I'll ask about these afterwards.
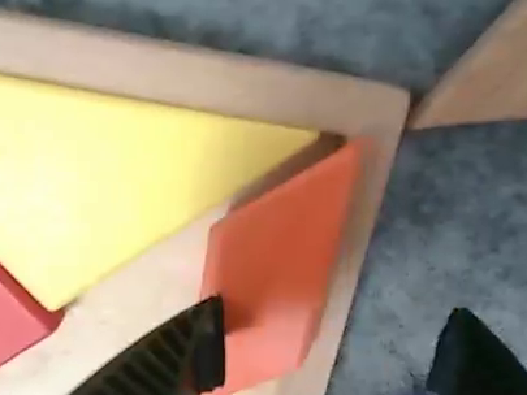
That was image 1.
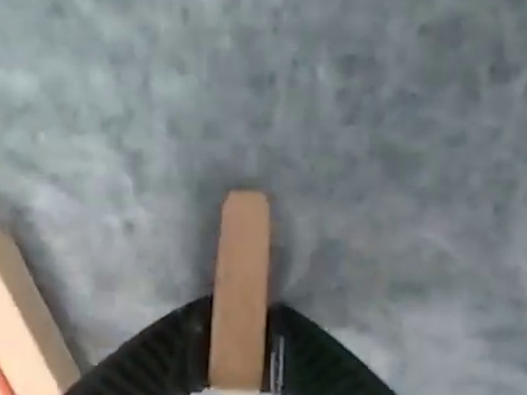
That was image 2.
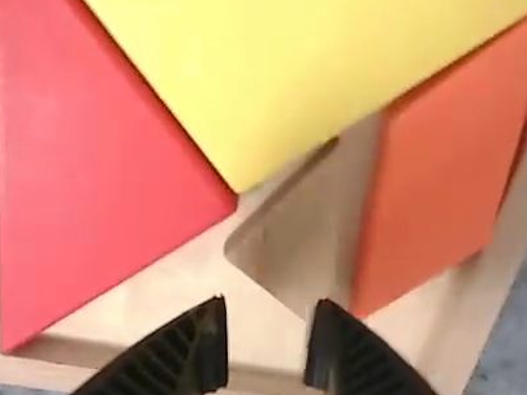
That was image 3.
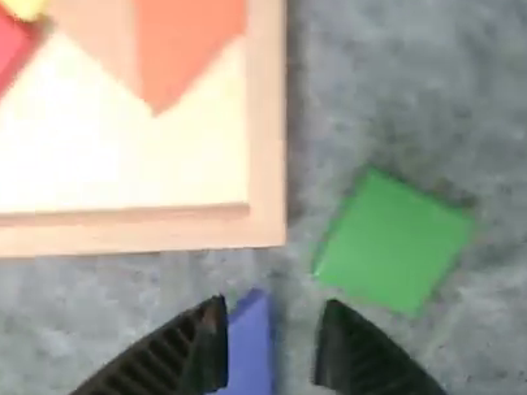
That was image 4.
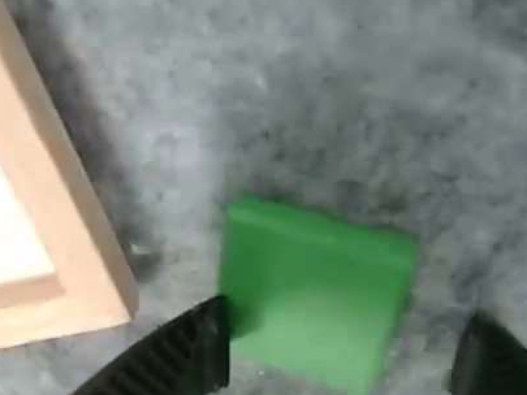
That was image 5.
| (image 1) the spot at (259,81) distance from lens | 0.10 m |
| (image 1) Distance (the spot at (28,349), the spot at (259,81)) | 0.08 m |
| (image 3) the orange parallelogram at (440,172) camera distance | 0.12 m |
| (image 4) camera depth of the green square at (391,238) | 0.17 m |
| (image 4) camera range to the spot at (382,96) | 0.16 m |
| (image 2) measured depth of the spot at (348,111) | 0.10 m |
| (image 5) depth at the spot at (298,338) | 0.12 m |
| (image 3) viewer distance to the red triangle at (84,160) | 0.12 m |
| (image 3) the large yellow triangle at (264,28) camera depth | 0.11 m |
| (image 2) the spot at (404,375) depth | 0.12 m |
